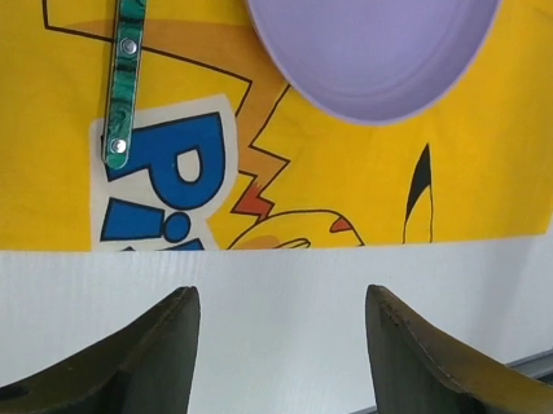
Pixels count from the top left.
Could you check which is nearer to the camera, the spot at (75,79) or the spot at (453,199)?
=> The spot at (75,79) is closest.
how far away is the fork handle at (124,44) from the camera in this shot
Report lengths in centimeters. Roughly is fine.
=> It's about 23 cm away.
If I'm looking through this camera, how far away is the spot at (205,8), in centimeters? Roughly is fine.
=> The camera is 25 cm from the spot at (205,8).
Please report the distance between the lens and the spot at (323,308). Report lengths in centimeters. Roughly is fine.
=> Depth: 37 cm.
